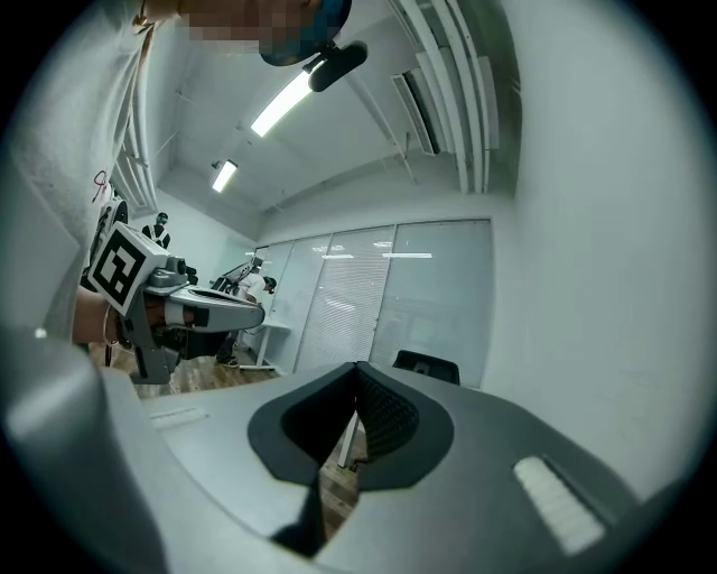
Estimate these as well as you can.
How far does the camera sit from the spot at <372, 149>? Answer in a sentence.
The distance between the lens and the spot at <372, 149> is 252.4 cm.

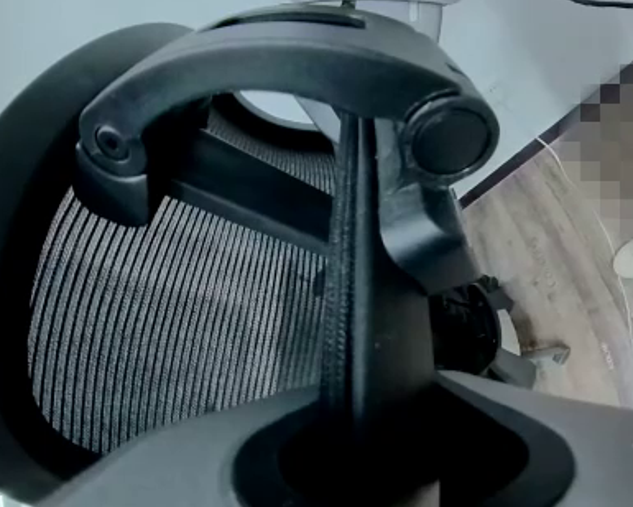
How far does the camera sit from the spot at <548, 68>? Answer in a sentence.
The distance between the lens and the spot at <548, 68> is 56.4 cm.

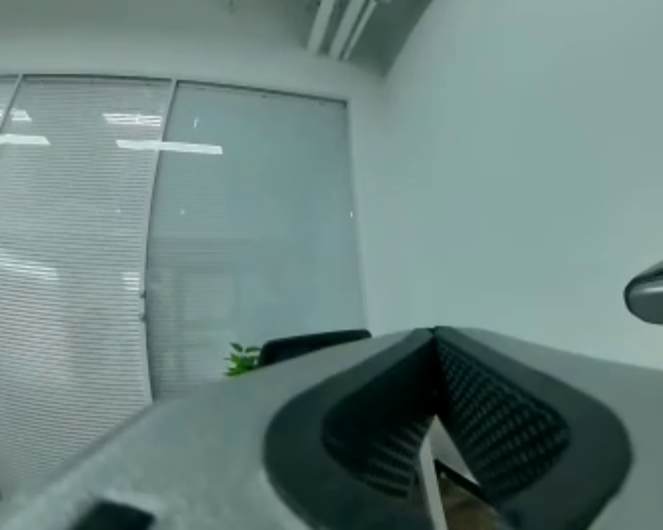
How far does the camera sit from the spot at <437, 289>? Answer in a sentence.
The distance between the lens and the spot at <437, 289> is 165.3 cm.

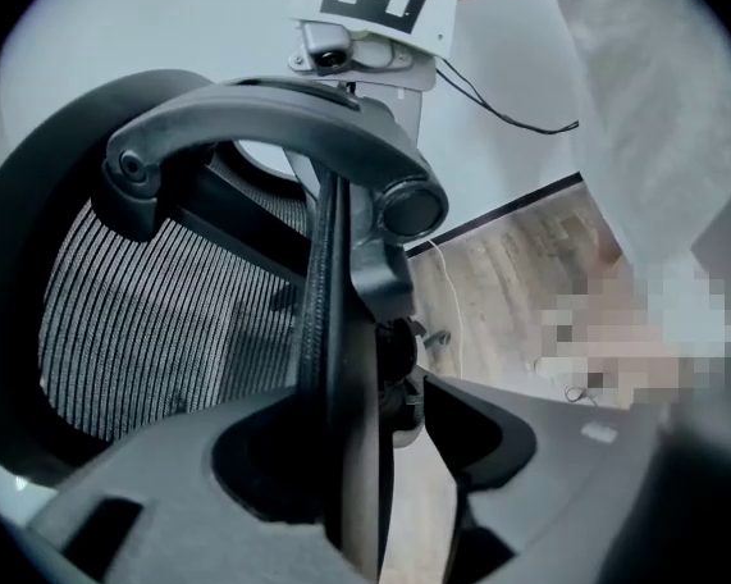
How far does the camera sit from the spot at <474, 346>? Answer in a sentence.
The distance between the lens and the spot at <474, 346> is 95.4 cm.

